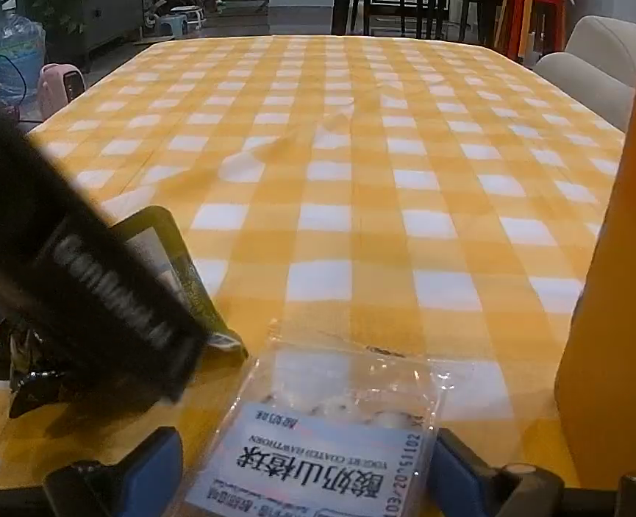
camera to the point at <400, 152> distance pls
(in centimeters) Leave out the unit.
37.6
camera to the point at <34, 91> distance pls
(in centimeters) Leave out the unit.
216.2
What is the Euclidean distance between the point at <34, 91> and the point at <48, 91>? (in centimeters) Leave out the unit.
59.3
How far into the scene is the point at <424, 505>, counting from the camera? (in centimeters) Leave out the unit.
12.3
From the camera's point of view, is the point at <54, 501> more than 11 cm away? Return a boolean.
False
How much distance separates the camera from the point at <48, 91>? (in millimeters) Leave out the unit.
1697
